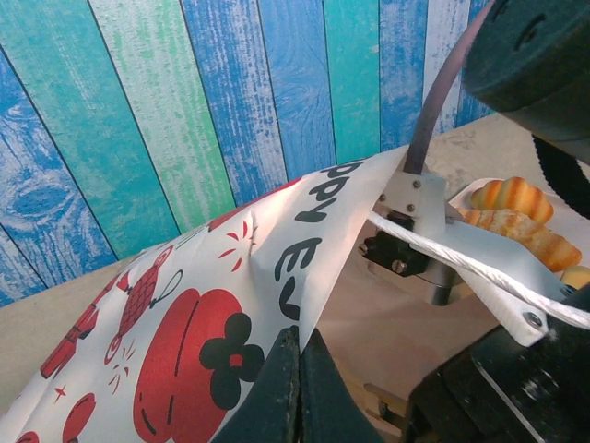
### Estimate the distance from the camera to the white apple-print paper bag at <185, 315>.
Around 14.7 centimetres

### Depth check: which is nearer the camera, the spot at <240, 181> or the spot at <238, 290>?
The spot at <238, 290>

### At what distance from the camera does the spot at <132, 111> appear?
Around 44.4 centimetres

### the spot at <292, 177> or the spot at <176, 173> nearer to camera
The spot at <176, 173>

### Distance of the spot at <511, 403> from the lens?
Around 9.5 centimetres

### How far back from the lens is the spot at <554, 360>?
Around 10.7 centimetres

